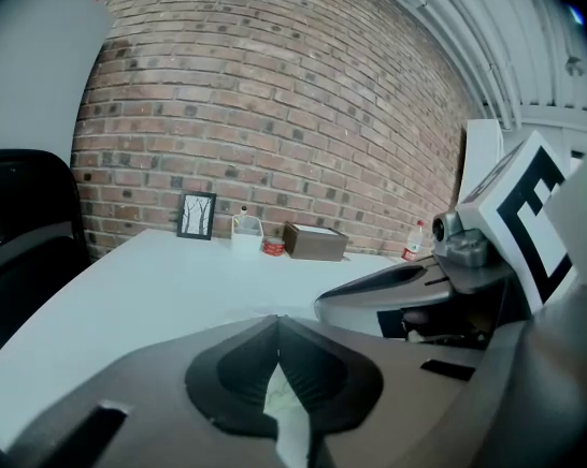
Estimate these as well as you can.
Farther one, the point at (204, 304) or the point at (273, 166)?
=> the point at (273, 166)
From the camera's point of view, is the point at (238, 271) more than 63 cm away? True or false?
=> false
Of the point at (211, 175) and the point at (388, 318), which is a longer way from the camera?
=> the point at (211, 175)
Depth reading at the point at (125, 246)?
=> 29.0 cm
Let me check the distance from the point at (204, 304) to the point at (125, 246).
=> 30.4 cm
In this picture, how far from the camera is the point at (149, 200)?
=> 40.6 cm
